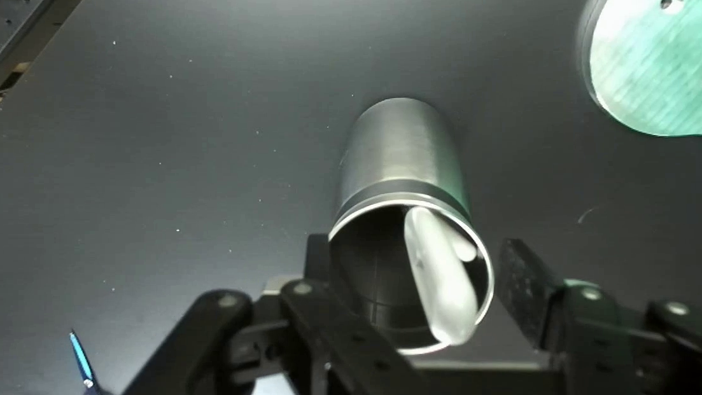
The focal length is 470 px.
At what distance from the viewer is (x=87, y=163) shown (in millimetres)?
472

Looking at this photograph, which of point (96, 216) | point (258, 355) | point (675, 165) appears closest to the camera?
point (258, 355)

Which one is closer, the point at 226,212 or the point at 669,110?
the point at 669,110

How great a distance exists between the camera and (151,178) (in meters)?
0.471

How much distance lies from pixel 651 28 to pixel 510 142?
129 mm

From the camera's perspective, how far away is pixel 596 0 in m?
0.381

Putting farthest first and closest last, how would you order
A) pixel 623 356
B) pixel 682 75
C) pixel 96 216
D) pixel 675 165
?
1. pixel 96 216
2. pixel 675 165
3. pixel 682 75
4. pixel 623 356

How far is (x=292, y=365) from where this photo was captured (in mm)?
118

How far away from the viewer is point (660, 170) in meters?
0.425

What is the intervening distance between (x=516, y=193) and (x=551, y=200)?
0.106 ft

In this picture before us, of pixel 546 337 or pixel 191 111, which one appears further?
pixel 191 111

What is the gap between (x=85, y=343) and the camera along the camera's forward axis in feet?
1.849

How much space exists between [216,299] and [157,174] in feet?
1.300

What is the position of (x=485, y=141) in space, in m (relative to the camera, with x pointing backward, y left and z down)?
(-0.429, -0.121, -0.050)

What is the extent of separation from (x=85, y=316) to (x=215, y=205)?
23.7 centimetres

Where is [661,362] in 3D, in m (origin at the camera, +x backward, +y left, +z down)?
(-0.116, -0.076, 0.041)

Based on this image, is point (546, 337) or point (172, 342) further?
point (546, 337)

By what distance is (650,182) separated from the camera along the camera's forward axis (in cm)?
43.0

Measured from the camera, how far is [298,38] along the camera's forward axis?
0.410 meters

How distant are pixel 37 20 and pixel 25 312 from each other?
349 mm

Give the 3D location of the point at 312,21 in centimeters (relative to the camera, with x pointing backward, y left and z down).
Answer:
(-40.4, 3.4, -15.1)

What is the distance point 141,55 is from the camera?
0.427m

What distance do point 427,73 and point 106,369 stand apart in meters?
0.526
